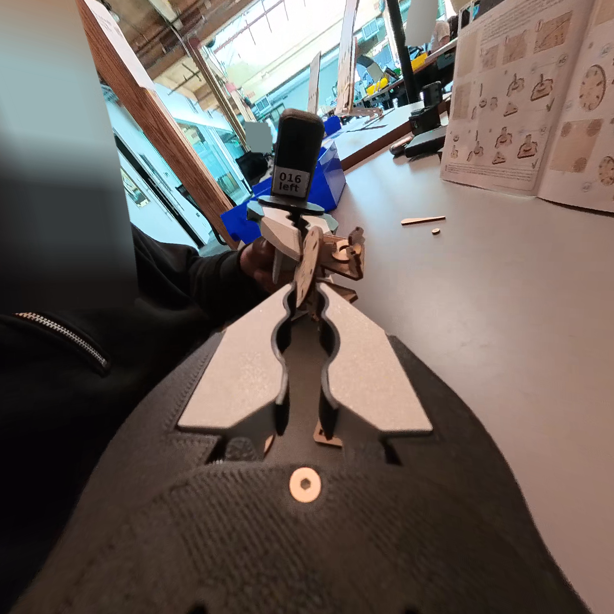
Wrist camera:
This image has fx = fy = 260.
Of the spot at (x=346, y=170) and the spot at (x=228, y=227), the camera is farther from the spot at (x=346, y=170).
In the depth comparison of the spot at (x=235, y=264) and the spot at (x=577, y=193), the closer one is the spot at (x=577, y=193).
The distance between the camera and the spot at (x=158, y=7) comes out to 375.4 centimeters.
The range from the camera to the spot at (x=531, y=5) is 23.2 centimeters.
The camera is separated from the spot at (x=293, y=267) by 26.7 centimeters.
